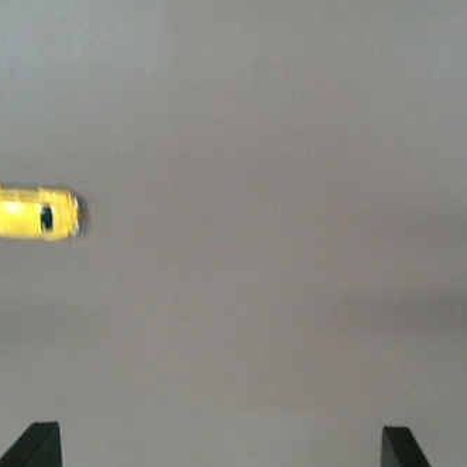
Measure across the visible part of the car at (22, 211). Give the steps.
Actual size ~ 4.6 cm
Edges: (21, 239), (24, 190)
Apparent size = sqrt((24 - 21)**2 + (239 - 190)**2) = 49 px
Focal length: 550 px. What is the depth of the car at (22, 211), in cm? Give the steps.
Distance from the camera = focal length * actual size / apparent size = 550 * 4.6 / 49 = 51.6 cm
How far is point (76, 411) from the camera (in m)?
0.583
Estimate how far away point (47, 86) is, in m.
0.498
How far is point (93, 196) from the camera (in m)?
0.524
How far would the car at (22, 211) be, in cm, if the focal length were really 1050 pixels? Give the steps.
Distance from the camera = focal length * actual size / apparent size = 1050 * 4.6 / 49 = 98.6 cm
